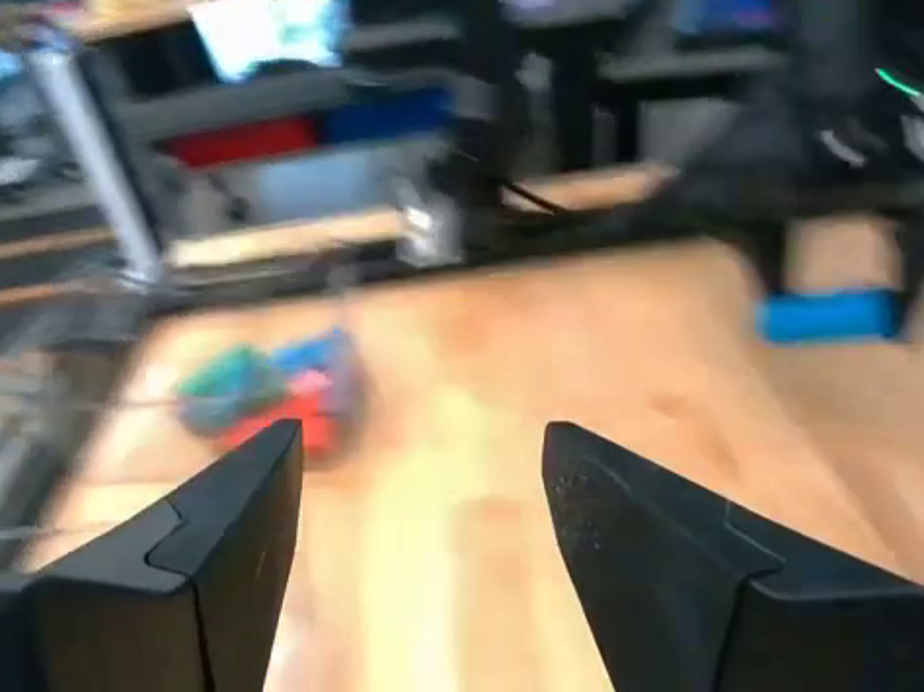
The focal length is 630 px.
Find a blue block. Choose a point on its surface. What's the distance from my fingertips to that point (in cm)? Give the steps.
Where the fingertips would meet: pixel (427, 458), depth ≈ 11.0 cm
Blue block: pixel (847, 314), depth ≈ 35.2 cm
Forward = object depth − fingertip depth = 35.2 − 11.0 = 24.2 cm
Right of the fingertips ≈ 25.8 cm
Down from the fingertips ≈ -3.8 cm
Distance = √(forward² + right² + down²) = √(24.2² + 25.8² + (-3.8)²) = 35.6 cm
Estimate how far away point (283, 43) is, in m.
2.377
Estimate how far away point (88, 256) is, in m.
3.008
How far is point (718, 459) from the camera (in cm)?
39.1
